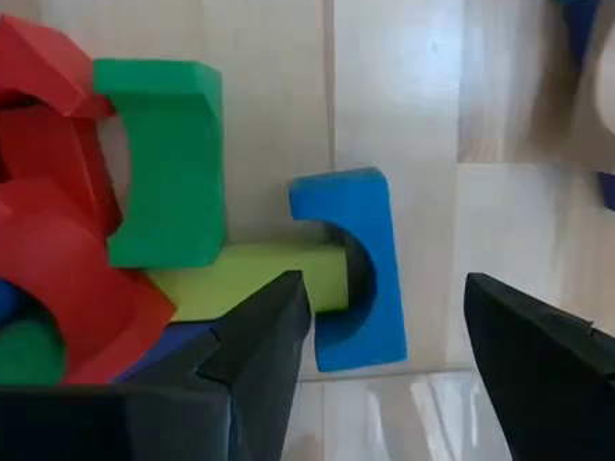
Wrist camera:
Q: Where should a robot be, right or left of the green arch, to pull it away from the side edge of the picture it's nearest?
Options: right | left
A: right
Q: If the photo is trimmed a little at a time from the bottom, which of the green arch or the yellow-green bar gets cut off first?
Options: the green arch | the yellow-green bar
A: the yellow-green bar
